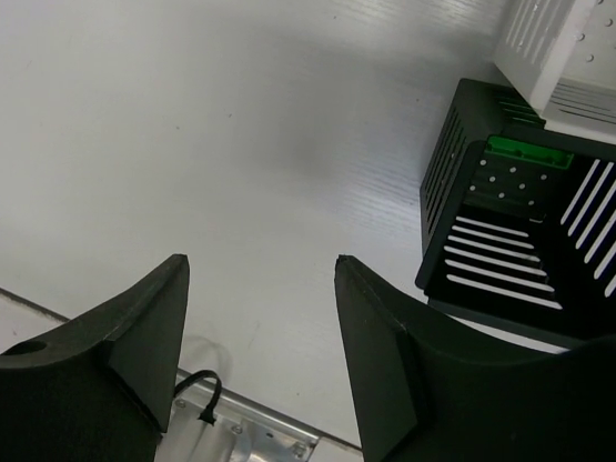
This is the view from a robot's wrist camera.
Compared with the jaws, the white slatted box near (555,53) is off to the right.
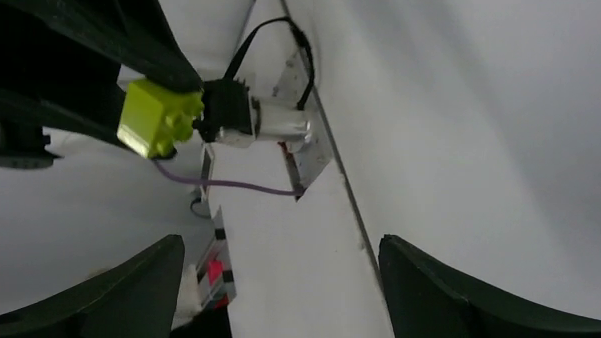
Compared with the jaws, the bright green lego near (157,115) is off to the left.
